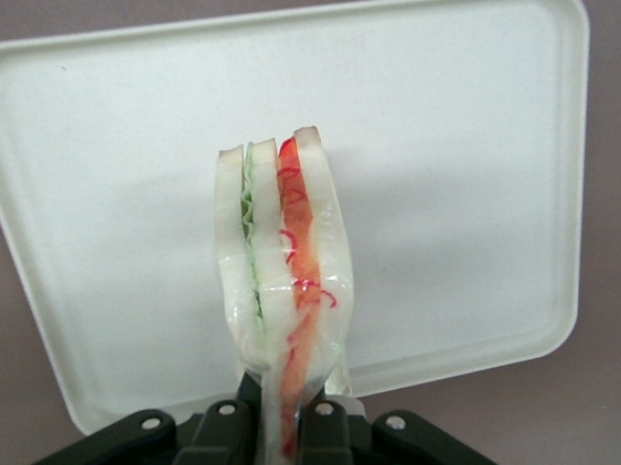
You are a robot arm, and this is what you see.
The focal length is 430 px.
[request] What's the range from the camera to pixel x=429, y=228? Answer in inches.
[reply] 12.1 in
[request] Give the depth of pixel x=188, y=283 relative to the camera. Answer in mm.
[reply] 292 mm
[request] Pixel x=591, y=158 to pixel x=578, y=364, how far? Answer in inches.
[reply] 6.9 in
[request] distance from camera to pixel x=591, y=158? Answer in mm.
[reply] 311 mm
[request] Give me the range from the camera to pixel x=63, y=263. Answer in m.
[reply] 0.278 m
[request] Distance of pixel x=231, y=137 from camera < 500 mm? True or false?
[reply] true
